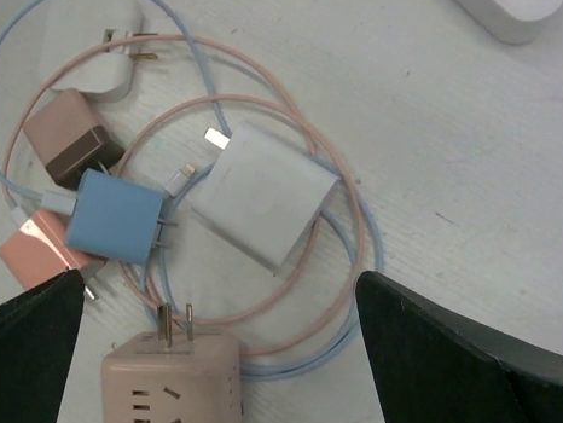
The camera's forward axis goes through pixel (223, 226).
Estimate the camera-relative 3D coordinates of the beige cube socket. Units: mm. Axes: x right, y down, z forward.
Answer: (-22, 77, 202)
